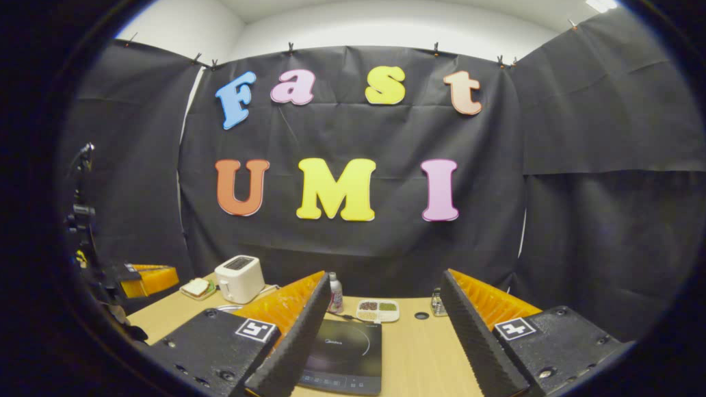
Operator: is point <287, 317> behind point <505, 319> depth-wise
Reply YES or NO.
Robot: YES
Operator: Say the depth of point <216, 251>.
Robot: approximately 1.01m
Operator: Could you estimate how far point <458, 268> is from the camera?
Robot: approximately 0.87m
